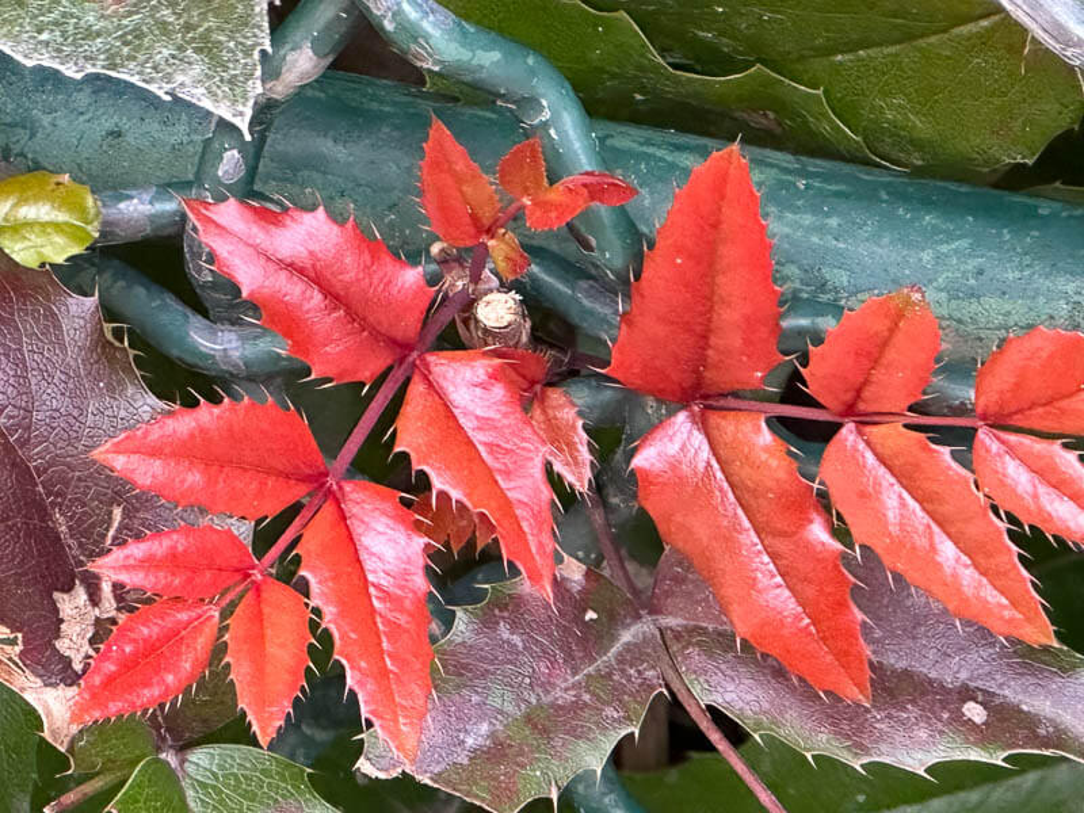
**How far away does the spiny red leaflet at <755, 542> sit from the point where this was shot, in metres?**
0.197 metres

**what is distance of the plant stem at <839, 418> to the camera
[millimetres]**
198 millimetres

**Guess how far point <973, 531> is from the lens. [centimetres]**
19.4 centimetres

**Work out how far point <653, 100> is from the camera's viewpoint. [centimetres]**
23.8 centimetres

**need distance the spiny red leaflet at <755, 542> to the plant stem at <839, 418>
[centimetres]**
1.8 centimetres

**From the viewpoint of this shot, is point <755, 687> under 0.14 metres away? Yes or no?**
no

